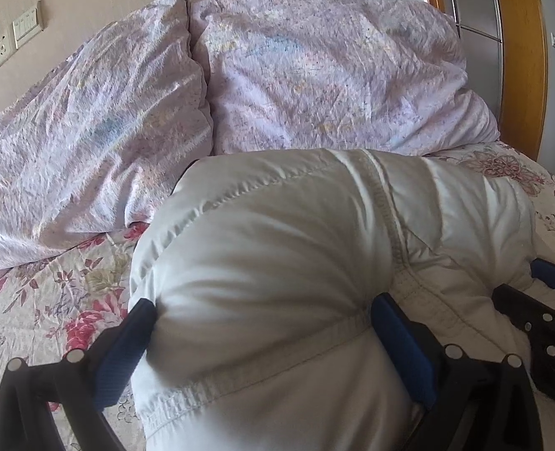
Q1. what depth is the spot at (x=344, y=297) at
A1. 9.9 cm

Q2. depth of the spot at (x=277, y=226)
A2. 10.1 cm

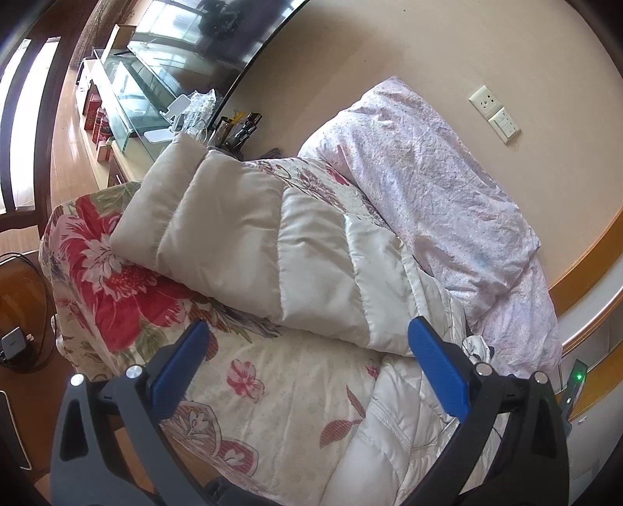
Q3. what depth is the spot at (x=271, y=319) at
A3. 16.6 cm

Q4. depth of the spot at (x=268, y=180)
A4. 24.4 cm

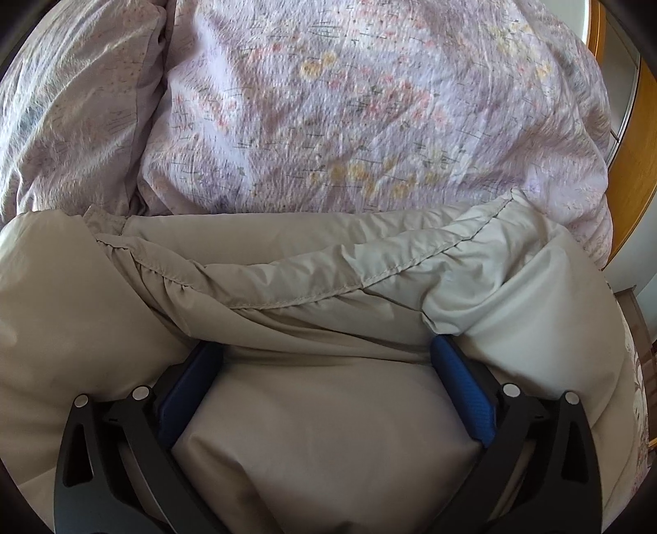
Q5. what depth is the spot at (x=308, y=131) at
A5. 12.3 cm

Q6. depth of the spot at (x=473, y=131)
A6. 11.3 cm

